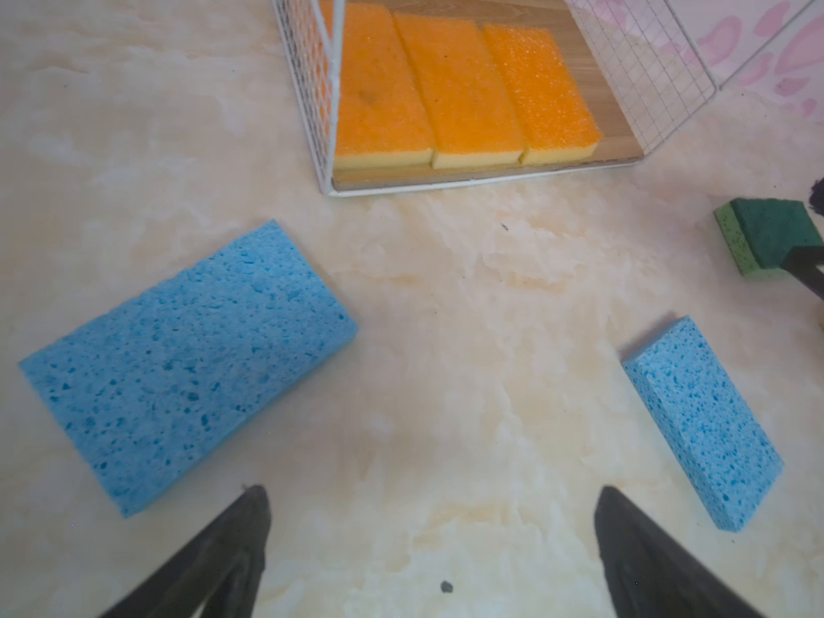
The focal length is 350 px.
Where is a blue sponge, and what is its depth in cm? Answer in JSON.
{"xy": [155, 380], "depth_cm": 15.4}
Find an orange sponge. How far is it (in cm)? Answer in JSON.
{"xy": [458, 78], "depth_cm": 25.0}
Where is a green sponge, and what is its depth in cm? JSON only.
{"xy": [763, 226], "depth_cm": 33.4}
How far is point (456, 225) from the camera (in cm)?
24.9
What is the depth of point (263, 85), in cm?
23.9
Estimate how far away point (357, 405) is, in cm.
19.1
